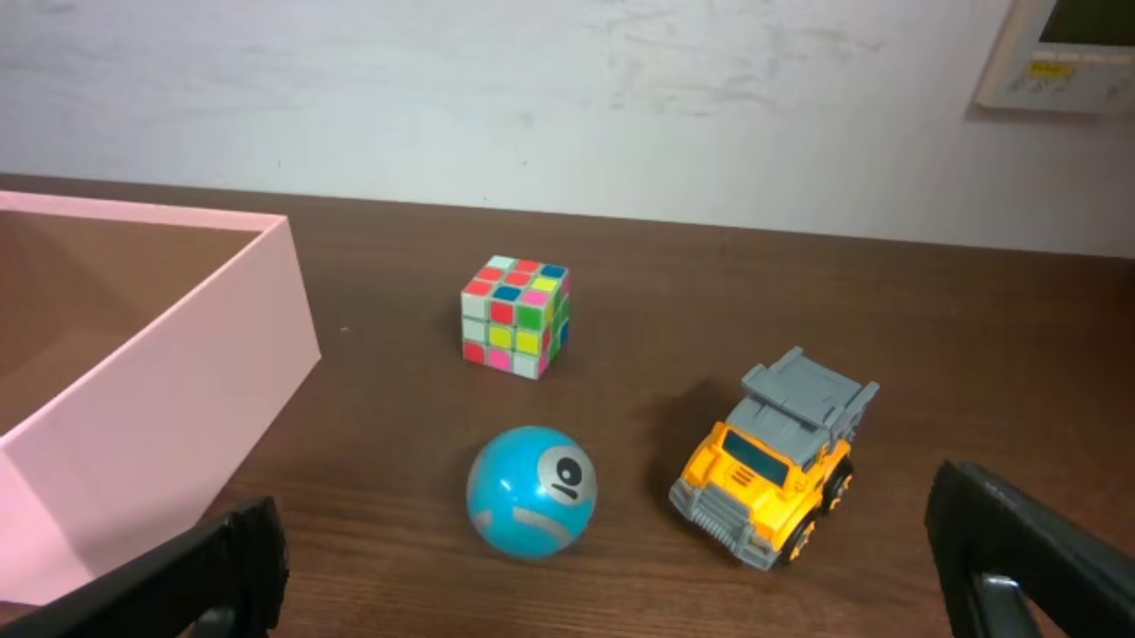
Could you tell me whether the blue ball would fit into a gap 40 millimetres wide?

no

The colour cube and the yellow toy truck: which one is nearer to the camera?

yellow toy truck

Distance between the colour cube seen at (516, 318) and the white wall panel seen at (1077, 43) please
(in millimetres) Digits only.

531

